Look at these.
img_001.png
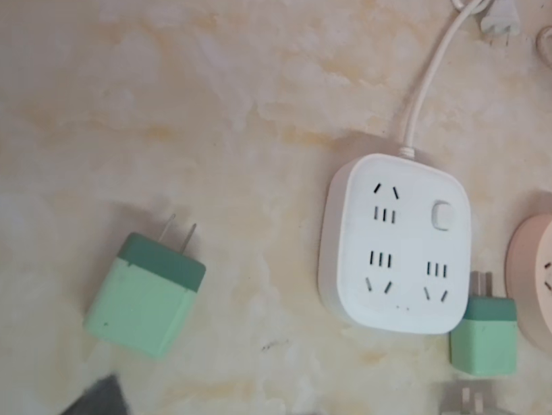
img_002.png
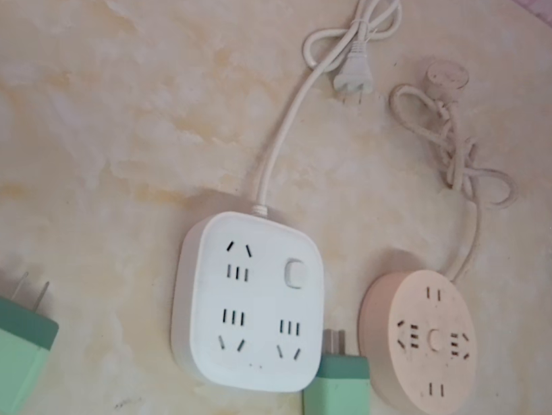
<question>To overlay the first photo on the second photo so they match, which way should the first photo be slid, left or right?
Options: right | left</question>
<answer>left</answer>
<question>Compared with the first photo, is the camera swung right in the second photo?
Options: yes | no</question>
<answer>yes</answer>
